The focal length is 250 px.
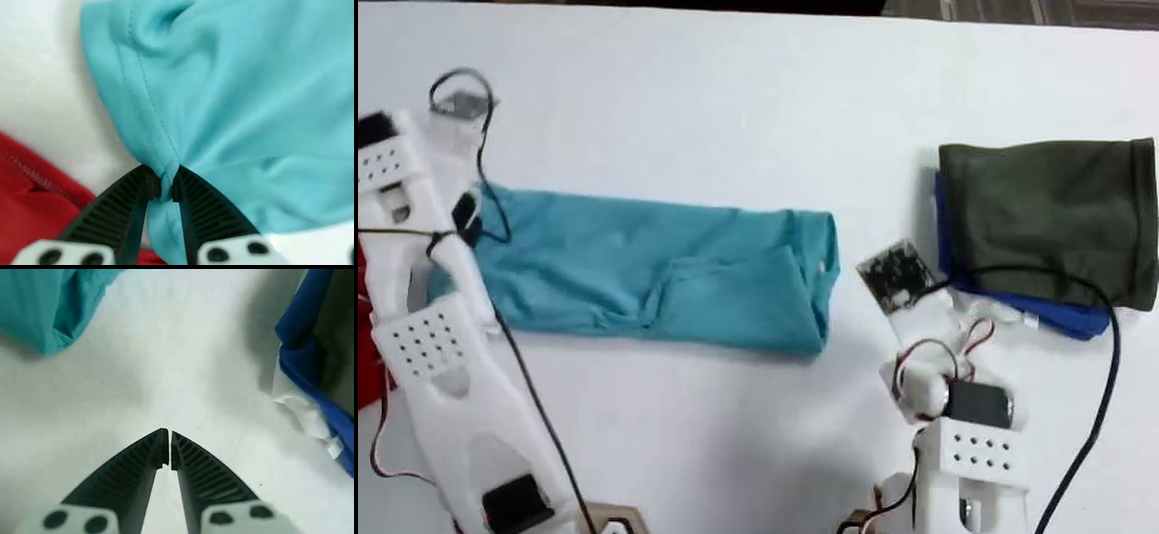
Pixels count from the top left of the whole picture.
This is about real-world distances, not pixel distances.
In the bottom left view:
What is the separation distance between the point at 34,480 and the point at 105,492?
74 millimetres

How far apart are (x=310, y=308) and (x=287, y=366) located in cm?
3.4

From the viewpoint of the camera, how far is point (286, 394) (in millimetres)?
151

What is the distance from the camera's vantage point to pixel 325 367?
0.399 feet

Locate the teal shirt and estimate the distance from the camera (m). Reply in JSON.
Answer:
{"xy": [50, 301], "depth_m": 0.118}

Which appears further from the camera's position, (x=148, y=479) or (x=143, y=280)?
(x=143, y=280)

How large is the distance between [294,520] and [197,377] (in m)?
0.12

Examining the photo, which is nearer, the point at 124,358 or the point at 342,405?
the point at 342,405

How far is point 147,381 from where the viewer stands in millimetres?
150

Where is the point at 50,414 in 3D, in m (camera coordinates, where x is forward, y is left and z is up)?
(0.138, 0.072, -0.007)

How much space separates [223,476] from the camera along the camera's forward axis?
0.311 ft

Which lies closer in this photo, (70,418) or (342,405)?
(342,405)

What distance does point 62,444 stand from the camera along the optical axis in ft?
0.46

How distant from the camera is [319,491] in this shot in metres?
0.18

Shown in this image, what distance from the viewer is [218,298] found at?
6.23 inches

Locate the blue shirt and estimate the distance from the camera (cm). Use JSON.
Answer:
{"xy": [309, 374], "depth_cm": 12.9}

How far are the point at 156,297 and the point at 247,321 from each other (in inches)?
2.38

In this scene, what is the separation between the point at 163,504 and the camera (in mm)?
155

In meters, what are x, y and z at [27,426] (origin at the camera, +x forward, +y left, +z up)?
(0.135, 0.083, -0.014)
